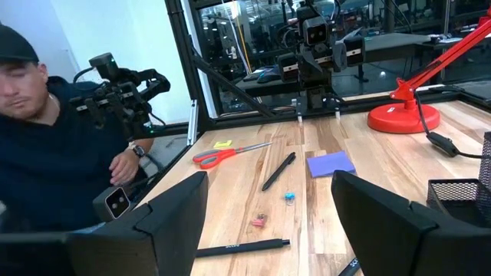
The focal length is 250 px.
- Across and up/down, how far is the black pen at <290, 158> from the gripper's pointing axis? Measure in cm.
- To center the black pen at <290, 158> on the tool axis, the gripper moves 7.1 centimetres right and 16.5 centimetres down.
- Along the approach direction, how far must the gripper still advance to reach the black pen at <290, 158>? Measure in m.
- Roughly 0.378 metres.
